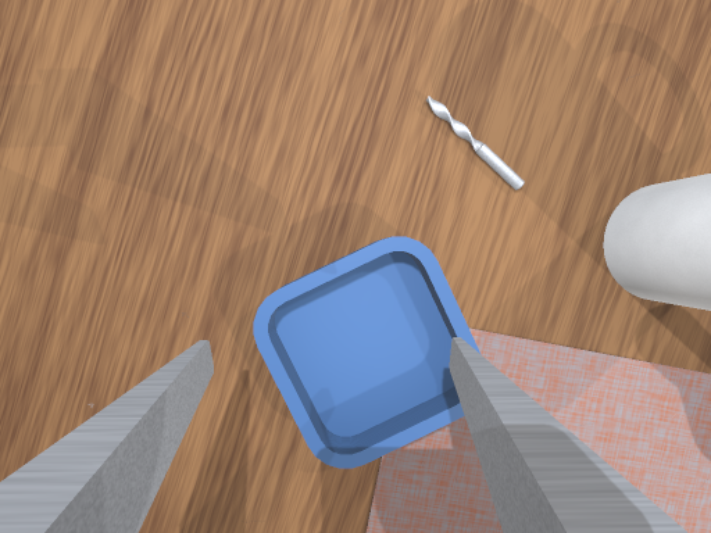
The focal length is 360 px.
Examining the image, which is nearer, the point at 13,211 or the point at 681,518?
the point at 13,211

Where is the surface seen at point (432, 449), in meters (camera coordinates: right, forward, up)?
(0.046, 0.218, -0.110)

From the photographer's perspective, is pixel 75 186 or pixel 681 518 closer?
pixel 75 186

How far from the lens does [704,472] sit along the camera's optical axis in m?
0.23

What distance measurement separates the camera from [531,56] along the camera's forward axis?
208mm

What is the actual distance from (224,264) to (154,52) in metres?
0.12

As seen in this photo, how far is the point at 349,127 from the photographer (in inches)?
8.15

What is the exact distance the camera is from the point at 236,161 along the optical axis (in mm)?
206

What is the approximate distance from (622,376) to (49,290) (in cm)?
34.0

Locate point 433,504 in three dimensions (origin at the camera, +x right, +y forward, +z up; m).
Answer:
(0.047, 0.220, -0.144)

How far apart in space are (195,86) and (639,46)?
0.836 ft

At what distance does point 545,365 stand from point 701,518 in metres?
0.14

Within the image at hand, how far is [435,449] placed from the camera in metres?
0.22

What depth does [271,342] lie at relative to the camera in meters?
0.19

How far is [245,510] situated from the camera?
0.22 meters

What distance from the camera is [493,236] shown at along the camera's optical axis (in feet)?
0.70
